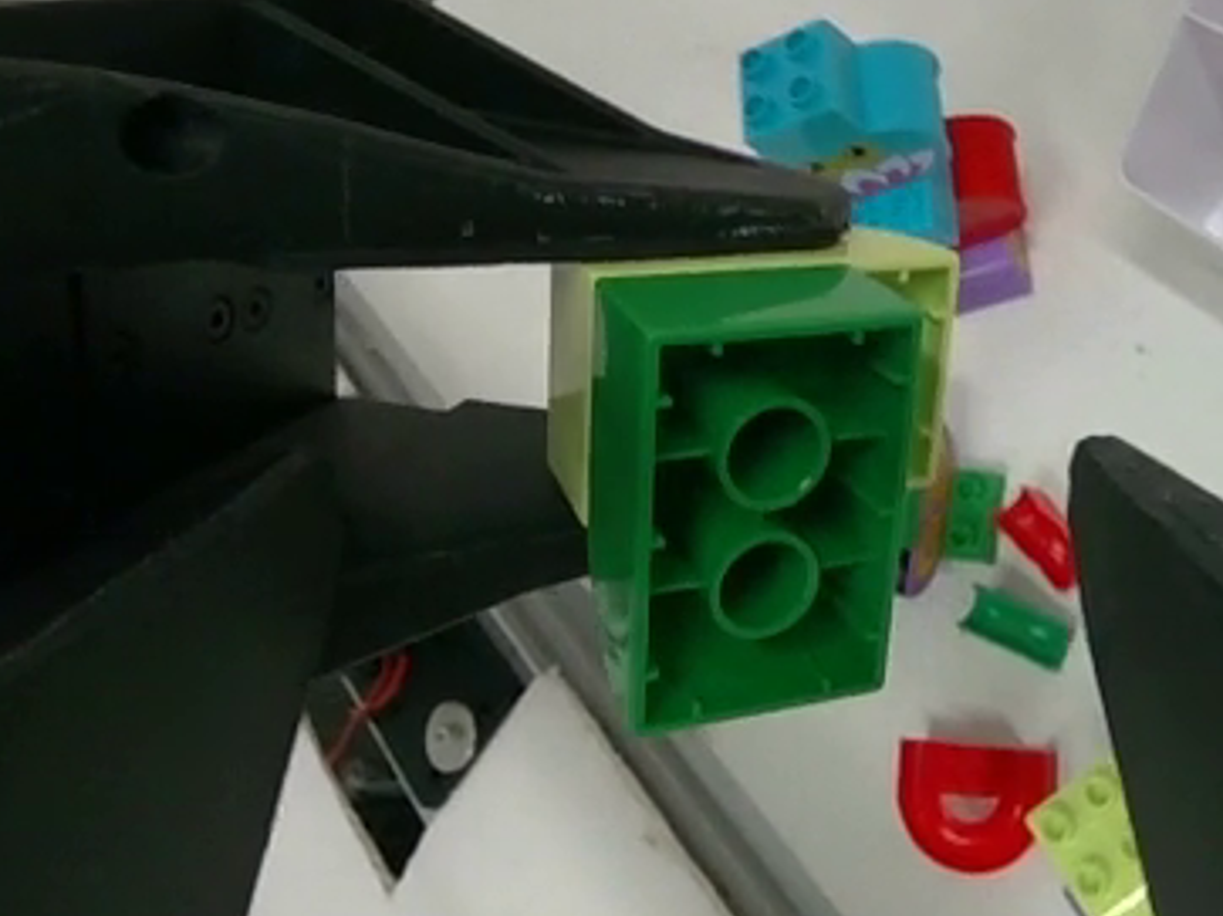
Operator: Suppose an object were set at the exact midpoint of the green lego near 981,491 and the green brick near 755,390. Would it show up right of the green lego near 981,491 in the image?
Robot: No
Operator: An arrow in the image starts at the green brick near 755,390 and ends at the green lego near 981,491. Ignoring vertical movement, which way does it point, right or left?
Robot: Right
